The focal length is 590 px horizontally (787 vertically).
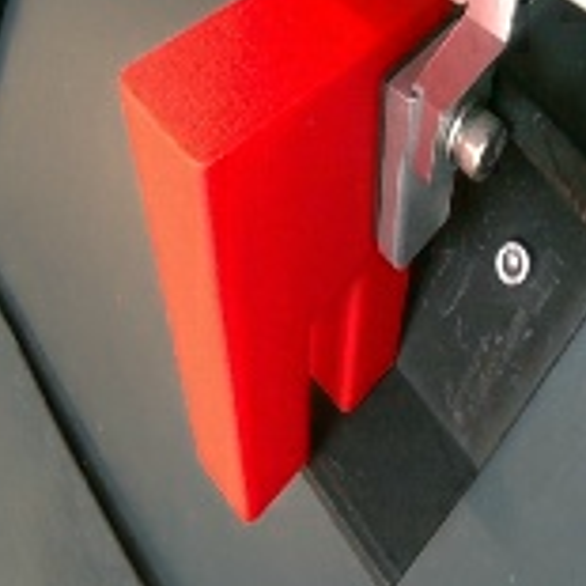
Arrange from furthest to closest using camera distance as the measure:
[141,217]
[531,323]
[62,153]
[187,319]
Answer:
[62,153]
[141,217]
[531,323]
[187,319]

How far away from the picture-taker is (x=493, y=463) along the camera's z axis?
183 mm

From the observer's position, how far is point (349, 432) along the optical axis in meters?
0.184

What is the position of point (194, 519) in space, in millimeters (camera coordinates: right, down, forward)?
(-43, 75, 264)

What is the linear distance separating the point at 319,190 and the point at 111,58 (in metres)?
0.192

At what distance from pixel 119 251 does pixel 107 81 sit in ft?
0.192

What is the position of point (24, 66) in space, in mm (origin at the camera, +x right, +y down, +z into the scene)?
(-137, -88, 312)

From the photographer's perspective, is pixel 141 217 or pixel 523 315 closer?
pixel 523 315

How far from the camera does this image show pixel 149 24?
0.258 metres

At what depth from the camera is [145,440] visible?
28.0cm

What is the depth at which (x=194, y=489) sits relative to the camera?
0.862 ft

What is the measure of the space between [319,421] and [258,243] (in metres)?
0.084

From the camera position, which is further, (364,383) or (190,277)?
(364,383)

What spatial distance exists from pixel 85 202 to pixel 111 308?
41 millimetres

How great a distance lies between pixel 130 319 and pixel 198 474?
6.4 cm

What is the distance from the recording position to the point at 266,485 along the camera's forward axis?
0.163 metres

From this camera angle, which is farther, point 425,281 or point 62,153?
point 62,153

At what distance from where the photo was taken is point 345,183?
0.394ft

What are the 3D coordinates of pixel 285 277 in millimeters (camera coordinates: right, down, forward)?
(-1, -2, 122)

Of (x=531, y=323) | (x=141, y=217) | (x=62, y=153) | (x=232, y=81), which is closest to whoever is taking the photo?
(x=232, y=81)

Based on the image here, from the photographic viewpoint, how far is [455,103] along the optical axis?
0.106 m

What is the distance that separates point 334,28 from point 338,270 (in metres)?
0.041

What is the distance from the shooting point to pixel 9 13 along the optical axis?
1.039ft
